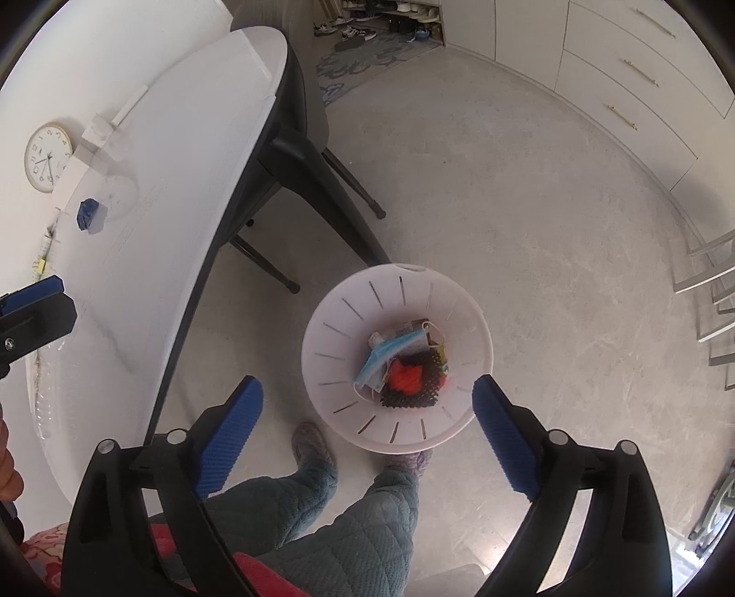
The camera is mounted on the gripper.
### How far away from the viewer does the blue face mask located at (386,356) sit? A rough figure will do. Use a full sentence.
The distance from the camera to the blue face mask located at (386,356) comes out to 497mm.

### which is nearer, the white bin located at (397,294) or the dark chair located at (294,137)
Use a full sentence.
The nearer to the camera, of the white bin located at (397,294) and the dark chair located at (294,137), is the dark chair.

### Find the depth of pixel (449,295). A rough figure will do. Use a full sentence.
Seen from the camera, pixel (449,295) lies at a depth of 382mm.

